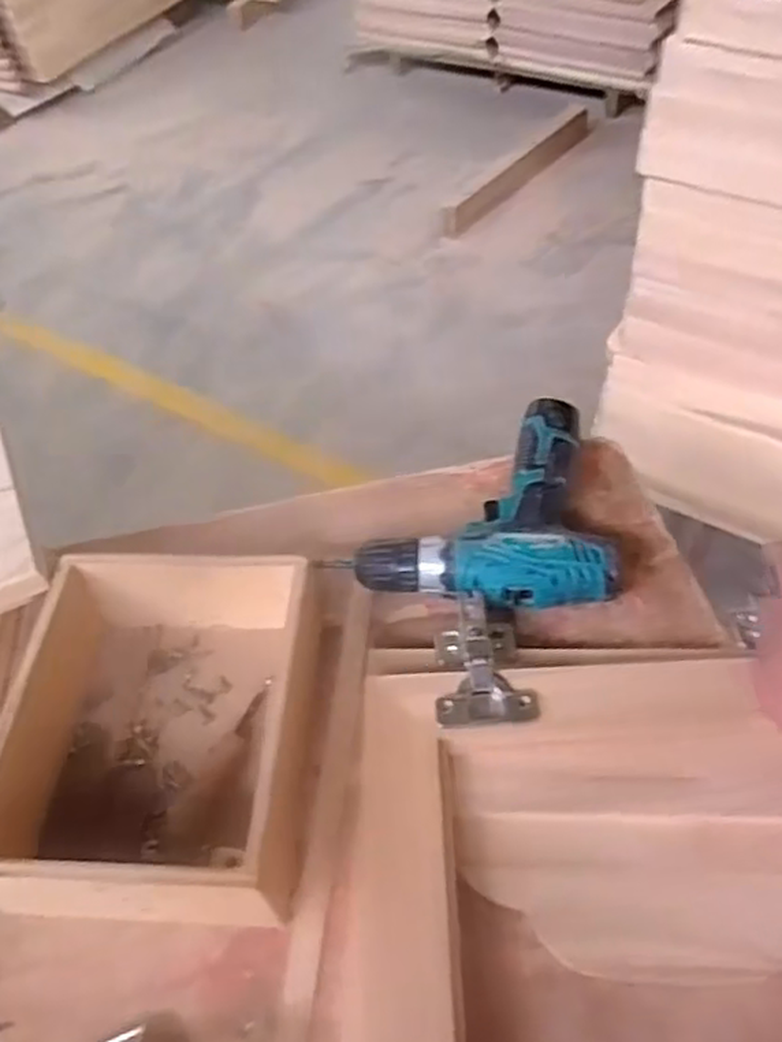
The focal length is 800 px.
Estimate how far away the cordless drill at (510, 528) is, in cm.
62.7
